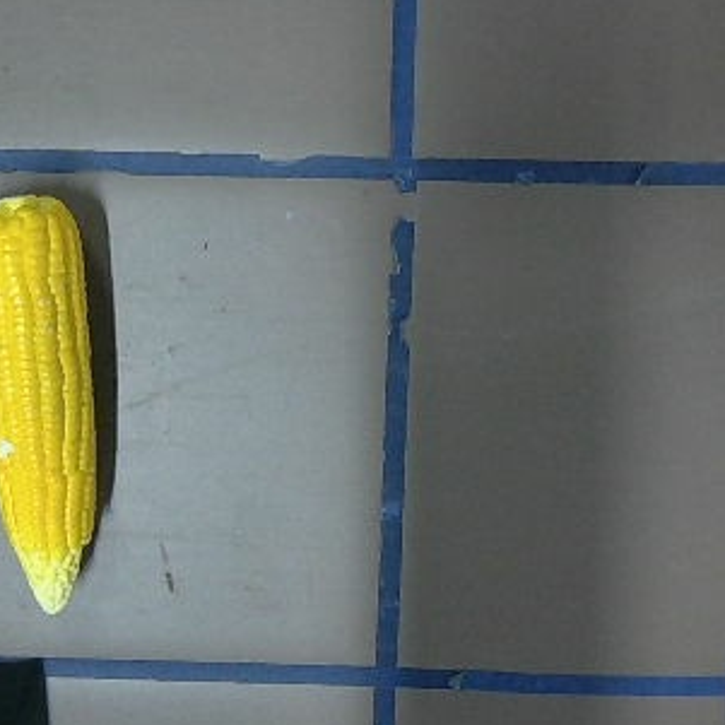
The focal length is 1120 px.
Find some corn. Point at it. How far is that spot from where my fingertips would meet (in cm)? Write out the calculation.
Where the fingertips would meet: pixel (379, 682), depth ≈ 16.0 cm
Corn: pixel (27, 290), depth ≈ 45.9 cm
Forward = object depth - fingertip depth = 45.9 - 16.0 = 29.9 cm
Right of the fingertips ≈ -12.1 cm
Down from the fingertips ≈ -5.4 cm
Total distance = √(forward² + right² + down²) = √(29.9² + (-12.1)² + (-5.4)²) = 32.7 cm
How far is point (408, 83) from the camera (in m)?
0.482
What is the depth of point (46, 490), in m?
0.474
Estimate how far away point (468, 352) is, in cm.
50.1
